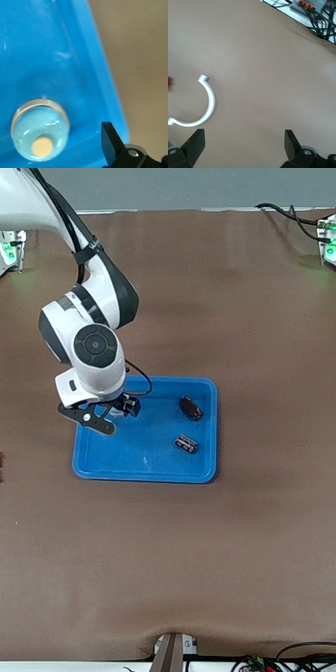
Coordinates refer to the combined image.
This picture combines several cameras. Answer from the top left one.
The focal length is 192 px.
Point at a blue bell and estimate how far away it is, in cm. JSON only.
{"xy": [40, 127], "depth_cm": 18.9}
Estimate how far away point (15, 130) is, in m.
0.197
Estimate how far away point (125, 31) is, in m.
0.220
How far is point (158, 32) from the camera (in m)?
0.227
